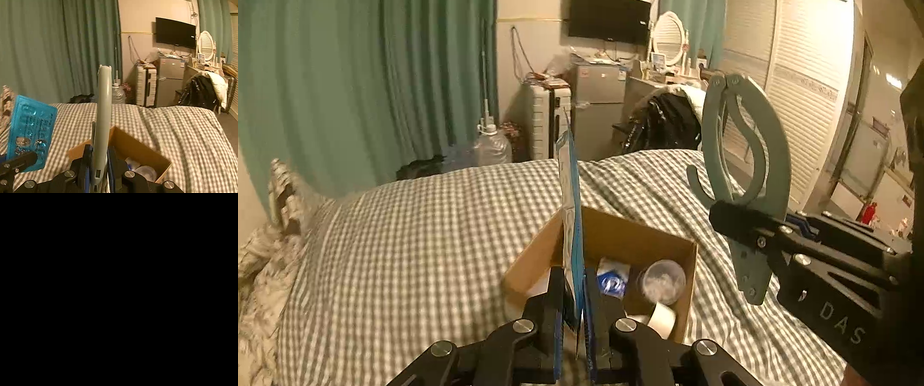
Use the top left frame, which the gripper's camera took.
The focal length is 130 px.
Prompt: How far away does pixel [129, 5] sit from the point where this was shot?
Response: ~176.4 cm

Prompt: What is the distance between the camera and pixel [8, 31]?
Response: ~74.2 cm

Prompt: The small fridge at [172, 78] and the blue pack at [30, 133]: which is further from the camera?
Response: The small fridge

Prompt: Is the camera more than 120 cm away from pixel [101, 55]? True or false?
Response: True

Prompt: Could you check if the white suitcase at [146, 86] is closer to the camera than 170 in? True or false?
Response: True

